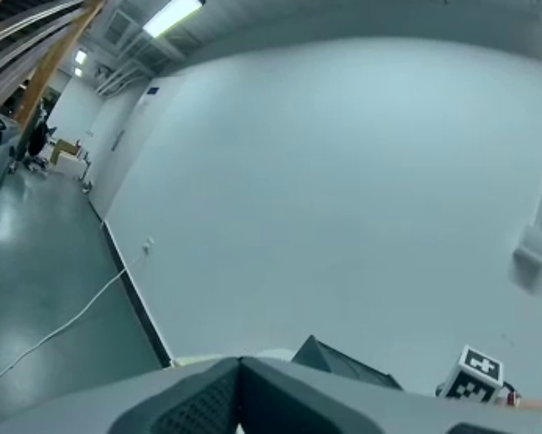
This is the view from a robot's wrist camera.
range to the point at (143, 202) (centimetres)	182.7
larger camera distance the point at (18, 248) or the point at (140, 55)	point at (140, 55)
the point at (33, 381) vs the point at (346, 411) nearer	point at (346, 411)
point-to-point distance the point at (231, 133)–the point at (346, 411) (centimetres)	155.5
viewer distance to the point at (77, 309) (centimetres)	102.8
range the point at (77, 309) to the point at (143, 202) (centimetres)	103.8
